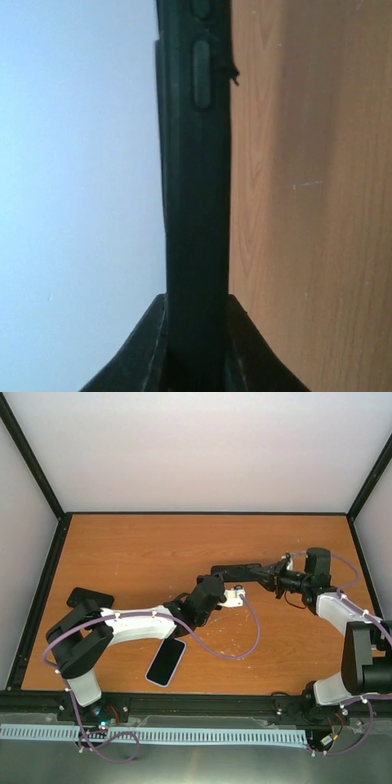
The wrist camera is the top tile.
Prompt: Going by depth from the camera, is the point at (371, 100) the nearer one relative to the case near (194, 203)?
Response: no

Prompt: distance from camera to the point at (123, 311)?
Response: approximately 541 mm

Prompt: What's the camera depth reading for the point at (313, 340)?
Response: approximately 258 mm

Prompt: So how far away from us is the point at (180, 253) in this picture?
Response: approximately 60 mm

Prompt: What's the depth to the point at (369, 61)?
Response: approximately 217 mm

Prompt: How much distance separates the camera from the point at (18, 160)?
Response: approximately 447 mm

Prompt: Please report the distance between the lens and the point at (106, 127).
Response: approximately 491 mm

